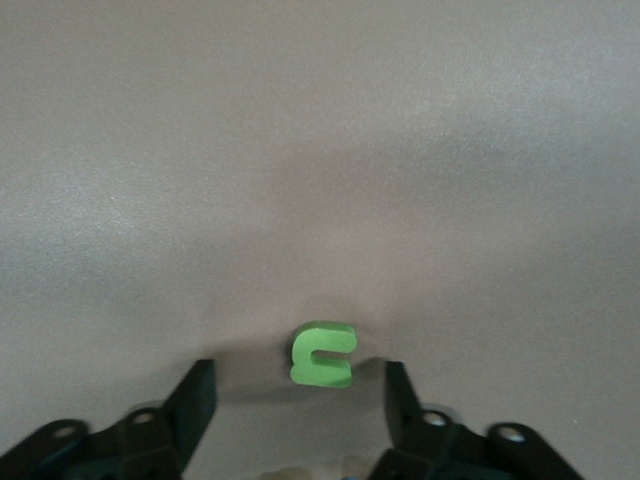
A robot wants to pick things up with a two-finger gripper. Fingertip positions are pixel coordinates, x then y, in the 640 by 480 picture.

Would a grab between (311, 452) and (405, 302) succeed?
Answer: No

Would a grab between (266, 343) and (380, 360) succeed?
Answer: Yes

